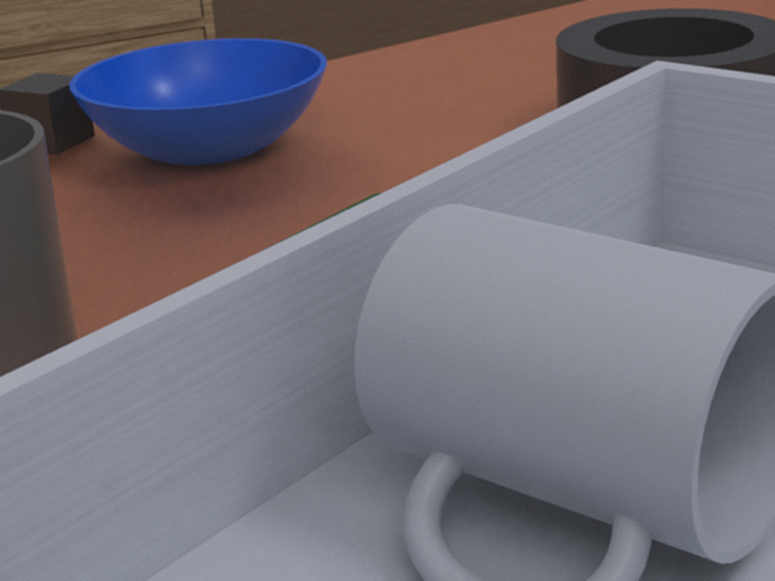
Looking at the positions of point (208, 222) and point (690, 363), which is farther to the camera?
point (208, 222)

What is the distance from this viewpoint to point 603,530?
0.407 m

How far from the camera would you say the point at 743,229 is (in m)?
0.567

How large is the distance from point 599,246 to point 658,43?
0.396 meters

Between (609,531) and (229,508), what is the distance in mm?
107

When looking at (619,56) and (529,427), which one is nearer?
(529,427)

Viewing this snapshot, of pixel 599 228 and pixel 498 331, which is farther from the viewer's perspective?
pixel 599 228

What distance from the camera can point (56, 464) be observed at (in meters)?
0.365

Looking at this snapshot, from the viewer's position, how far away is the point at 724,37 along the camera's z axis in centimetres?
73.4

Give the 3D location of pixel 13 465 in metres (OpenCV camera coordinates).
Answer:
(-0.090, 0.042, 0.354)

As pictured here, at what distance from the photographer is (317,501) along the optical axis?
0.430 metres

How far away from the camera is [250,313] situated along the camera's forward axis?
16.09 inches

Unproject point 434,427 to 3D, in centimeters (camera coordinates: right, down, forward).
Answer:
(1.2, 3.6, 38.9)

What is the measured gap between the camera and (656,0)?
981mm

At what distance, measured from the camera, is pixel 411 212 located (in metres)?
0.457

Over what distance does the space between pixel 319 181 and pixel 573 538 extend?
32.4 cm

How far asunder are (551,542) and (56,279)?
7.88 inches
